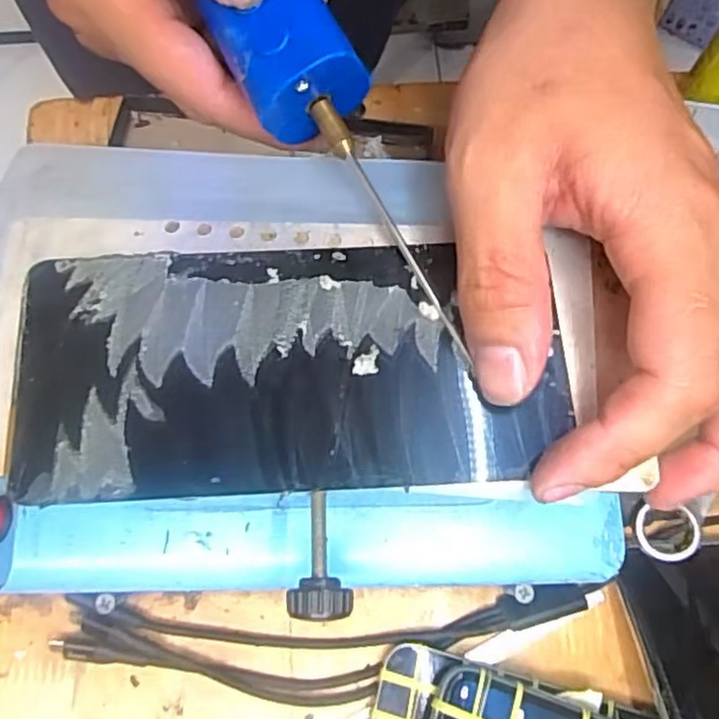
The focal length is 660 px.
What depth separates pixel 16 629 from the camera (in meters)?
0.285

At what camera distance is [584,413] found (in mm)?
189

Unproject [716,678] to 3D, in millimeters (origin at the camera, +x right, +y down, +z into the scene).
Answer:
(164, 147, 312)

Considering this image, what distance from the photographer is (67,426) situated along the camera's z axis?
179 millimetres

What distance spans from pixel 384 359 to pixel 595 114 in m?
0.083

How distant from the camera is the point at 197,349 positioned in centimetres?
18.8

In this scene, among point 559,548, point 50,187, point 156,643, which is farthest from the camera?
point 156,643

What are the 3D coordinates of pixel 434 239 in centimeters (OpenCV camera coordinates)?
(2.3, -3.7, 20.7)

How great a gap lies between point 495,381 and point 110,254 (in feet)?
0.389

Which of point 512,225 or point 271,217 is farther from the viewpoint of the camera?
point 271,217

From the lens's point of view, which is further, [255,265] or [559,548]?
[559,548]

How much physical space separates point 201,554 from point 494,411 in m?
0.110

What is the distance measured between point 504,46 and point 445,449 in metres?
0.111

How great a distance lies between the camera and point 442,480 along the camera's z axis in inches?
7.12

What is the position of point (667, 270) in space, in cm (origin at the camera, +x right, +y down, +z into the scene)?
(7.3, -2.1, 16.1)

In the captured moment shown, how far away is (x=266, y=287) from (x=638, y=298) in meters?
0.101

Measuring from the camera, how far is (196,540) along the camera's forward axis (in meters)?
0.223

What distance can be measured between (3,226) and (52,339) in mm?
43

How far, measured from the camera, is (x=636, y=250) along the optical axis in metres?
0.166

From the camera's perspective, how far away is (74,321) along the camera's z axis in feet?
0.620

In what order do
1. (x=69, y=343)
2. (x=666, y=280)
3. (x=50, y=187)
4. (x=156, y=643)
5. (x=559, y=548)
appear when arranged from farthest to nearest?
1. (x=156, y=643)
2. (x=559, y=548)
3. (x=50, y=187)
4. (x=69, y=343)
5. (x=666, y=280)

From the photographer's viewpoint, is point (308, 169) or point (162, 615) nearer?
point (308, 169)

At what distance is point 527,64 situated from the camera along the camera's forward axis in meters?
0.179
